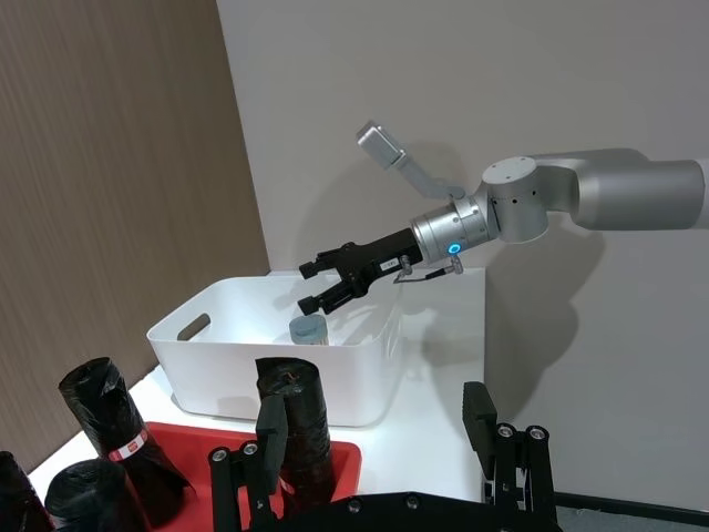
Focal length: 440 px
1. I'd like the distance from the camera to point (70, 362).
about 54.2 cm
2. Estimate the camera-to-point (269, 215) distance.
about 99.1 cm
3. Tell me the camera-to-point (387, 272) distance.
about 49.0 cm
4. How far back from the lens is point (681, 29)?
about 70.2 cm
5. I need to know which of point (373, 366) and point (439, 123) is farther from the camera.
point (439, 123)
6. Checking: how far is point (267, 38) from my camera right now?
about 85.4 cm
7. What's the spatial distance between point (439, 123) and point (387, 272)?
about 46.2 cm
